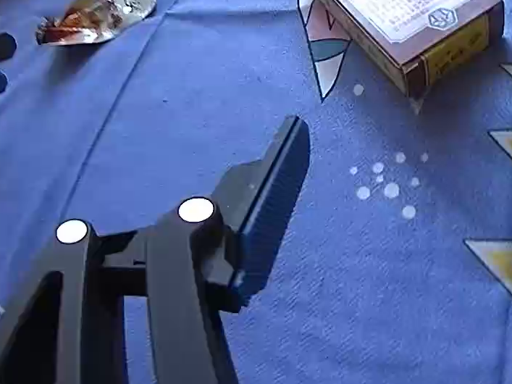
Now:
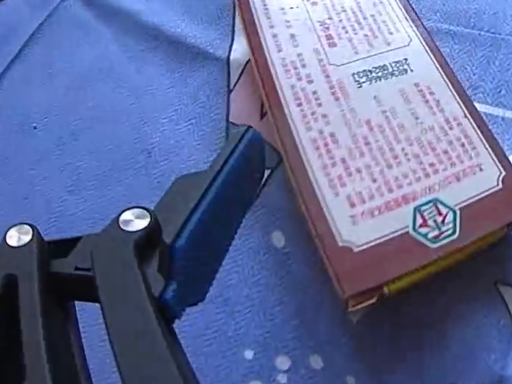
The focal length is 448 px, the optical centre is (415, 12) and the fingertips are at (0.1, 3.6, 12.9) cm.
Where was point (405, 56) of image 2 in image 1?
out of view
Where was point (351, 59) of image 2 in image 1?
out of view
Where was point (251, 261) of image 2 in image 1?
[344, 112]
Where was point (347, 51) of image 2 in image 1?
out of view
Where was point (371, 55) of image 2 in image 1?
out of view
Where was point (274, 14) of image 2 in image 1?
out of view
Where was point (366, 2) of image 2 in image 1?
out of view
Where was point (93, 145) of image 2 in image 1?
[214, 93]
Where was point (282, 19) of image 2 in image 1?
out of view
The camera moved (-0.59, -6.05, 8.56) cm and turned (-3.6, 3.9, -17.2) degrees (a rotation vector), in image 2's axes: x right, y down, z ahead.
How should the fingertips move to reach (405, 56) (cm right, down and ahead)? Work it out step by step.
In image 1: out of view, so can't triangulate
Estimated depth ≈ 13.8 cm
Right of the camera = (x - centre x) * depth / focal length = (405 - 415) * 13.8 / 448 = -0.3 cm
Down from the camera = (y - centre y) * depth / focal length = (56 - 12) * 13.8 / 448 = 1.4 cm
Offset = (right, down, depth) - fingertips = (-0.3, 1.4, 13.8) - (0.1, 3.6, 12.9) = (-0.4, -2.2, 0.9) cm
If I closed now, would that point be between the fingertips? no
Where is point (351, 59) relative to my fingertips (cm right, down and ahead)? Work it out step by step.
In image 1: out of view, so can't triangulate
Estimated depth ≈ 13.4 cm
Right of the camera = (x - centre x) * depth / focal length = (351 - 415) * 13.4 / 448 = -1.9 cm
Down from the camera = (y - centre y) * depth / focal length = (59 - 12) * 13.4 / 448 = 1.4 cm
Offset = (right, down, depth) - fingertips = (-1.9, 1.4, 13.4) - (0.1, 3.6, 12.9) = (-2.0, -2.2, 0.5) cm
If I closed now, would that point be between the fingertips? no
